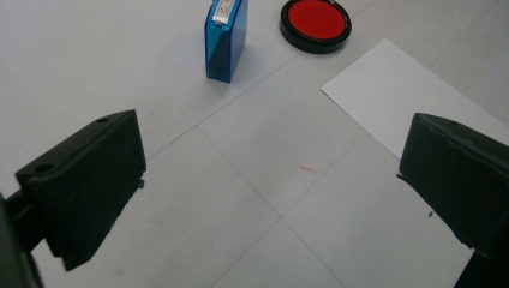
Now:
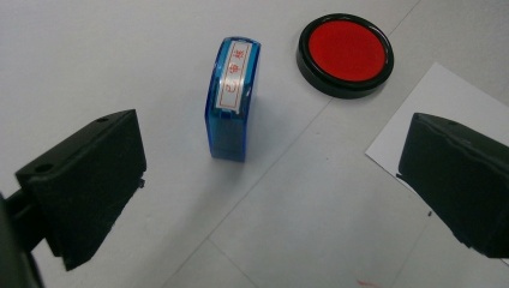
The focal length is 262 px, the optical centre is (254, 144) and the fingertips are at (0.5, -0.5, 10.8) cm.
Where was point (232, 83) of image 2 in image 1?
[224, 7]
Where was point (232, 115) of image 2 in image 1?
[223, 26]
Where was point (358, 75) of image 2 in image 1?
[322, 34]
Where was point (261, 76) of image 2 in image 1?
[250, 31]
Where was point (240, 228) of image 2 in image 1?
[221, 123]
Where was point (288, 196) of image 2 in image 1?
[259, 108]
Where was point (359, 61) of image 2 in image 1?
[324, 26]
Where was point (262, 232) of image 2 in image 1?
[236, 127]
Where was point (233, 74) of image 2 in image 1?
[226, 2]
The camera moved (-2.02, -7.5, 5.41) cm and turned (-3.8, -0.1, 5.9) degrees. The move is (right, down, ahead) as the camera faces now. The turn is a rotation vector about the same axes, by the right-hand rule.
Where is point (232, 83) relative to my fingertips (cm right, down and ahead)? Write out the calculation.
Same point in image 1: (224, 7)
Lens distortion: small
Corrected for the turn = (224, 7) rotated by (3.8, 0.1, -5.9) degrees = (208, -12)
Shift in y = -12 - 83 = -95 px
Pixels from centre = -12 - 144 = -156 px
Depth = (focal length × move down - pixels from centre × move ahead) / shift = (262 × (-7.5) - (-156) × 5.41) / (-95) = (-1965 - (-843.96)) / (-95) = -1121.04 / (-95) = 11.8 cm
Right of the camera = (x - centre x) × depth / focal length = (232 - 254) × 11.8 / 262 = -1.0 cm
Down from the camera = (y - centre y) × depth / focal length = (83 - 144) × 11.8 / 262 = -2.7 cm
From the fingertips = (right, down, depth) - fingertips = (-1.0, -2.7, 11.8) - (0.5, -0.5, 10.8) = (-1.5, -2.2, 1.0) cm
If I closed now, would that point be between the fingertips? no
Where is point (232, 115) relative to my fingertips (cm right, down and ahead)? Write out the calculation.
Same point in image 1: (223, 26)
Lens distortion: small
Corrected for the turn = (223, 26) rotated by (3.8, 0.1, -5.9) degrees = (209, 8)
Shift in y = 8 - 115 = -107 px
Pixels from centre = 8 - 144 = -136 px
Depth = (focal length × move down - pixels from centre × move ahead) / shift = (262 × (-7.5) - (-136) × 5.41) / (-107) = (-1965 - (-735.76)) / (-107) = -1229.24 / (-107) = 11.5 cm
Right of the camera = (x - centre x) × depth / focal length = (232 - 254) × 11.5 / 262 = -1.0 cm
Down from the camera = (y - centre y) × depth / focal length = (115 - 144) × 11.5 / 262 = -1.3 cm
From the fingertips = (right, down, depth) - fingertips = (-1.0, -1.3, 11.5) - (0.5, -0.5, 10.8) = (-1.5, -0.8, 0.7) cm
If I closed now, would that point be between the fingertips? maybe
